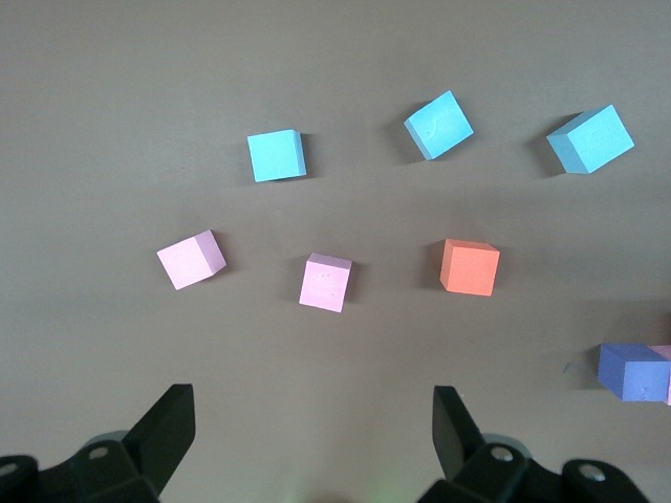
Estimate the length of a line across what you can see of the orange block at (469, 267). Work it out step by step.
True span ≈ 6.8 cm
Endpoints: (466, 292), (473, 243)
Span in the image = √((473 − 466)² + (292 − 243)²) = 49 px
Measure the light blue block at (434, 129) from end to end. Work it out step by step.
True span ≈ 6.5 cm
Endpoints: (415, 141), (462, 112)
Span in the image = √((462 − 415)² + (141 − 112)²) = 55 px
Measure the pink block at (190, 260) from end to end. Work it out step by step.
True span ≈ 7.9 cm
Endpoints: (167, 271), (219, 248)
Span in the image = √((219 − 167)² + (271 − 248)²) = 57 px
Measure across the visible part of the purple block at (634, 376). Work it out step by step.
True span ≈ 8.2 cm
Endpoints: (634, 344), (634, 400)
Span in the image = 400 − 344 = 56 px
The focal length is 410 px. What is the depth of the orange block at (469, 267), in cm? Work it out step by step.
Distance = focal length × true span ÷ span in the image = 410 × 6.8 ÷ 49 = 56.9 cm
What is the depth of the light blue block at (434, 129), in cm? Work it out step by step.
Distance = focal length × true span ÷ span in the image = 410 × 6.5 ÷ 55 = 48.5 cm
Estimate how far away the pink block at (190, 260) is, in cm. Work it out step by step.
Distance = focal length × true span ÷ span in the image = 410 × 7.9 ÷ 57 = 56.8 cm
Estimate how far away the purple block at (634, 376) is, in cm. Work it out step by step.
Distance = focal length × true span ÷ span in the image = 410 × 8.2 ÷ 56 = 60.0 cm
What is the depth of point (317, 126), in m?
0.570
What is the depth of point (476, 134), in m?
0.558
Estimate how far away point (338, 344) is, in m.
0.640
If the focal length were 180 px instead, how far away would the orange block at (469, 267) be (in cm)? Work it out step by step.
Distance = focal length × true span ÷ span in the image = 180 × 6.8 ÷ 49 = 25.0 cm
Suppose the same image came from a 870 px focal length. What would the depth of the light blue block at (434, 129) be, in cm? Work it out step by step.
Distance = focal length × true span ÷ span in the image = 870 × 6.5 ÷ 55 = 102.8 cm
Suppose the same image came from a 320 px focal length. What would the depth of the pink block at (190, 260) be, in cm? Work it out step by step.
Distance = focal length × true span ÷ span in the image = 320 × 7.9 ÷ 57 = 44.4 cm
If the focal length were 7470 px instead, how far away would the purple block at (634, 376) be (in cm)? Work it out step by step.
Distance = focal length × true span ÷ span in the image = 7470 × 8.2 ÷ 56 = 1093.8 cm
